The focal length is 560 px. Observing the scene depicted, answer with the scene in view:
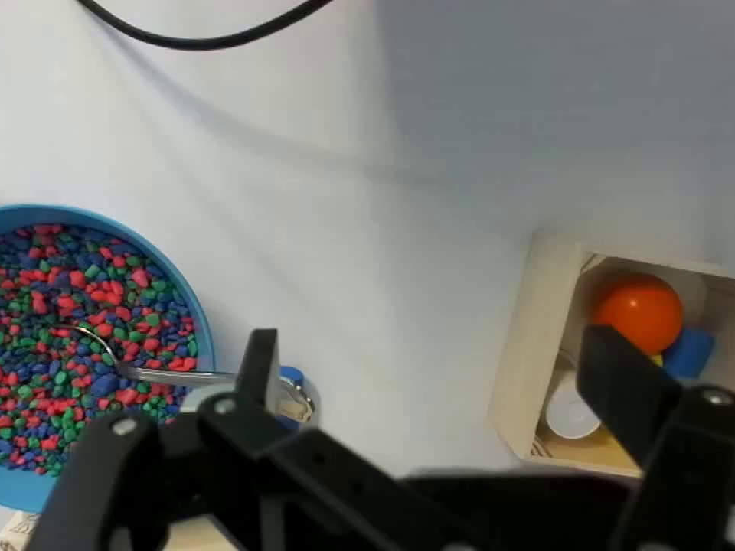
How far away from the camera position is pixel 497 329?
381 mm

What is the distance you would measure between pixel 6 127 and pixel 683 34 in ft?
1.34

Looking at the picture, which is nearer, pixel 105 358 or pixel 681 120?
pixel 105 358

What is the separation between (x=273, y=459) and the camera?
90 mm

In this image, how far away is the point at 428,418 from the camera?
39.0 centimetres

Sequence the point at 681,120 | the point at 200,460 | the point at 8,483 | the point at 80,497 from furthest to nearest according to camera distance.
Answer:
the point at 681,120
the point at 8,483
the point at 200,460
the point at 80,497

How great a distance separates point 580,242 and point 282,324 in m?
0.19

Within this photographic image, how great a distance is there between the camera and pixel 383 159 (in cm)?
34.9

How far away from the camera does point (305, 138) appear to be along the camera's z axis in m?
0.34

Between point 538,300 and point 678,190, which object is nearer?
point 538,300

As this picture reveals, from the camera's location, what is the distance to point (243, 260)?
0.35m

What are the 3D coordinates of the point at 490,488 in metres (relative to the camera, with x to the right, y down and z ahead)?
(0.020, 0.035, 0.094)

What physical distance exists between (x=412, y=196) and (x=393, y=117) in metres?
0.05

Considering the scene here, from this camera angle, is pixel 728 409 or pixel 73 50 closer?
pixel 728 409

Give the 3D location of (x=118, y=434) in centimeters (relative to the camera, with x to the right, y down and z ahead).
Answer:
(-4.6, 2.9, 10.0)

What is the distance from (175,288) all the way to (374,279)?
125 mm

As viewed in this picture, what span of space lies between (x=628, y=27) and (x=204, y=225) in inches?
11.11

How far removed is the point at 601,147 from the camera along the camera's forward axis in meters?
0.36

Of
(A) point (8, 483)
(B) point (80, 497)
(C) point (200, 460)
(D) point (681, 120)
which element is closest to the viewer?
(B) point (80, 497)

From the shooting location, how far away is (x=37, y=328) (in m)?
0.31

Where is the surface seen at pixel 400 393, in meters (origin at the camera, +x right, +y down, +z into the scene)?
(0.022, 0.081, 0.384)

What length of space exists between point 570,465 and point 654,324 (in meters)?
0.10

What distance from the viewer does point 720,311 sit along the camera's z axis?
0.37 metres
